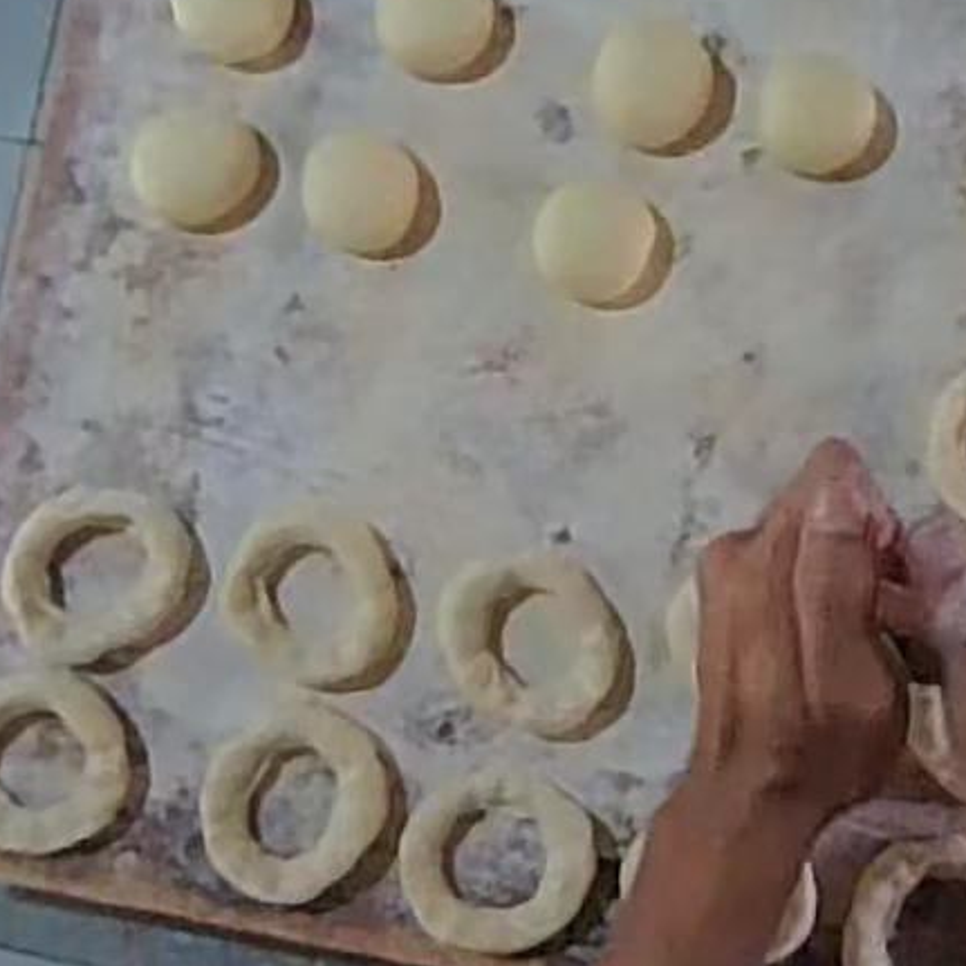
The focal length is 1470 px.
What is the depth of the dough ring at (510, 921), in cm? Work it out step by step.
Opposite edges: (397, 862), (600, 862)
Actual size ≈ 7.0 cm
Size in pixels = 600 - 397 = 203 px
Depth = focal length × actual size / size in pixels = 1470 × 7.0 / 203 = 50.7 cm
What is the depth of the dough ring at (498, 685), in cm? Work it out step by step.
Opposite edges: (440, 648), (631, 648)
Actual size ≈ 6.7 cm
Size in pixels = 631 - 440 = 191 px
Depth = focal length × actual size / size in pixels = 1470 × 6.7 / 191 = 51.6 cm
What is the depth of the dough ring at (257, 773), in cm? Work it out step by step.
Opposite edges: (295, 700), (295, 910)
Actual size ≈ 7.3 cm
Size in pixels = 910 - 700 = 210 px
Depth = focal length × actual size / size in pixels = 1470 × 7.3 / 210 = 51.1 cm
